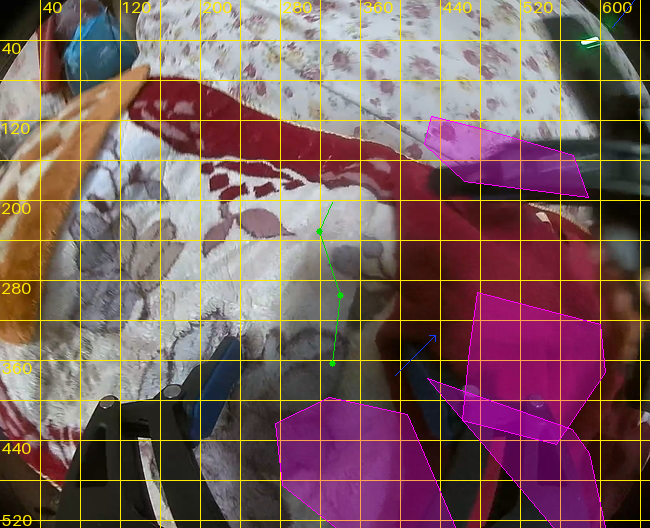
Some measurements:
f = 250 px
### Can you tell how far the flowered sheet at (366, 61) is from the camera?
0.231 m

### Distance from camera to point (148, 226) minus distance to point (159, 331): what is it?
0.054 m

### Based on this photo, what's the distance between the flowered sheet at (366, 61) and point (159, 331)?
0.360 m

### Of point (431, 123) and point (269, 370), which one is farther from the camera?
point (431, 123)

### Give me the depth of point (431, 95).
0.234 m

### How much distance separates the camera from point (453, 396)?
0.068 m

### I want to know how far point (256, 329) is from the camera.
0.134 m

